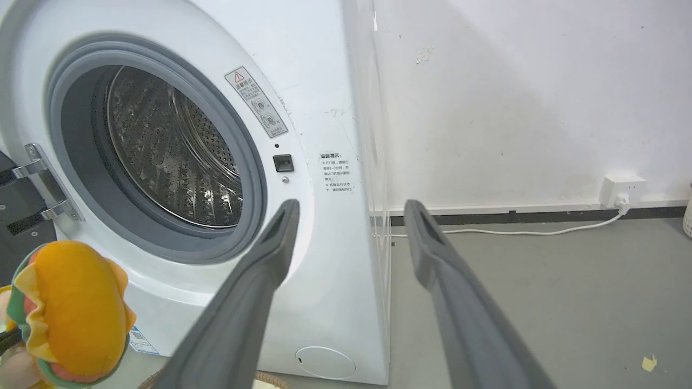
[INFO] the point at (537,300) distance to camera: 0.62 meters
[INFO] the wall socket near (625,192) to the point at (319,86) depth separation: 0.48 meters
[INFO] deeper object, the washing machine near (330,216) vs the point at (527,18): The point at (527,18)
